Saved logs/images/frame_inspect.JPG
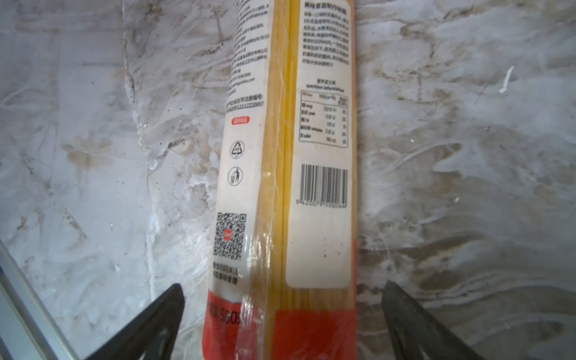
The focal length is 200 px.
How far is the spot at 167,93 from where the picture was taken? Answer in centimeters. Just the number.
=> 17.3
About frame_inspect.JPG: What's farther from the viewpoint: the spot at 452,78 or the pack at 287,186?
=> spot at 452,78
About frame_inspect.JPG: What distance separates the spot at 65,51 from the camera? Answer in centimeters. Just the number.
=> 21.1
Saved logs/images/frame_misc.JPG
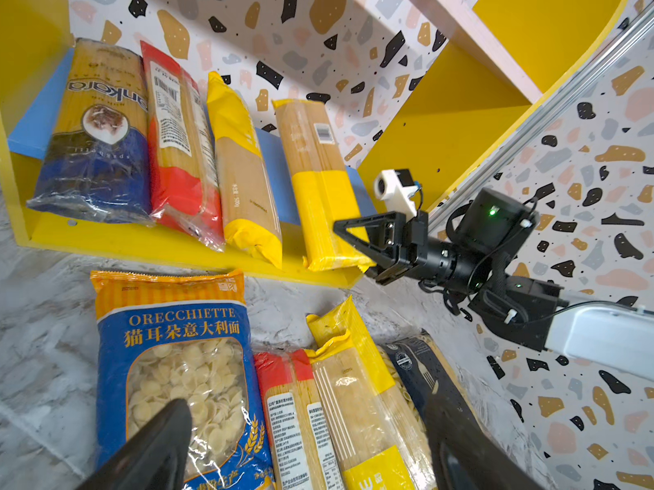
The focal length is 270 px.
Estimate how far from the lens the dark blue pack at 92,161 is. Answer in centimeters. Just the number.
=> 22.6
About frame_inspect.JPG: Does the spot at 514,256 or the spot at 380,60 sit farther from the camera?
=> spot at 380,60
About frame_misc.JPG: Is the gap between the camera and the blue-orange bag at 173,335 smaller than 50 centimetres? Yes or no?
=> Yes.
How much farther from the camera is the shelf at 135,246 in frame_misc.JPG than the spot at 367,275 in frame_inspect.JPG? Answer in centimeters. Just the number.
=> 25.1
